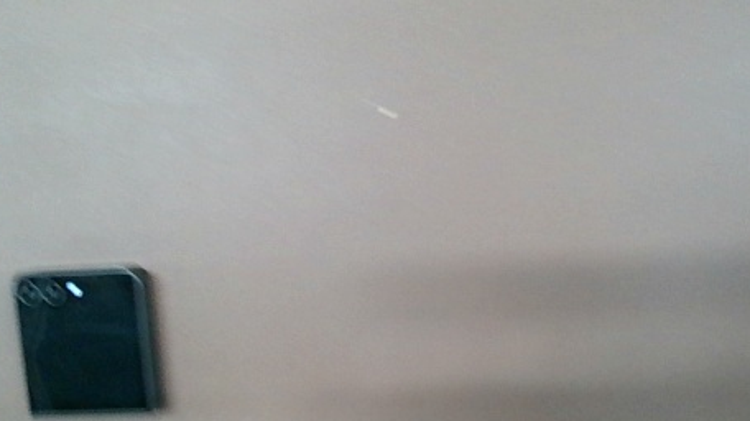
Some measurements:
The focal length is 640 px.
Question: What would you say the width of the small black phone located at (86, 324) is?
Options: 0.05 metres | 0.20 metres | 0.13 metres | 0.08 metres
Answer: 0.08 metres

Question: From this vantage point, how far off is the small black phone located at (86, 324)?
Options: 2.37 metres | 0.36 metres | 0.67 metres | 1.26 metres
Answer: 0.36 metres

